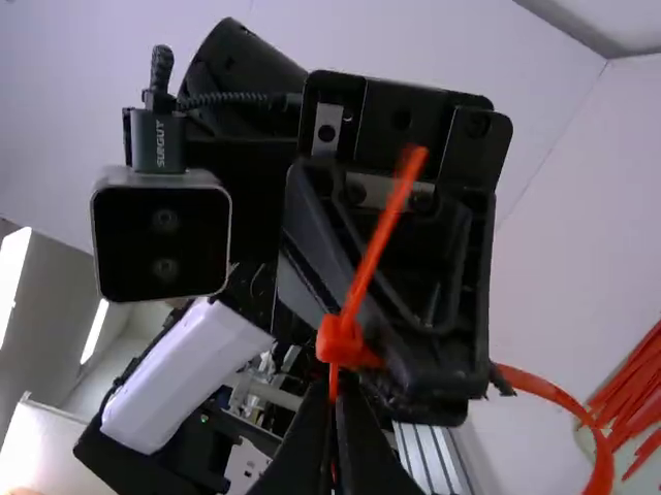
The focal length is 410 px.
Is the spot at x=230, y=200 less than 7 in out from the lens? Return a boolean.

true

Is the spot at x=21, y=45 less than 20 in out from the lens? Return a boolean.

false

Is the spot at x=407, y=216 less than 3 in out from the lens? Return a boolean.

false

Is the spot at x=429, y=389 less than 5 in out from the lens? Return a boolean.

true

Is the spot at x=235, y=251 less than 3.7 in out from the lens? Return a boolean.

false

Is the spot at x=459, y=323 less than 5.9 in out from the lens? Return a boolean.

true

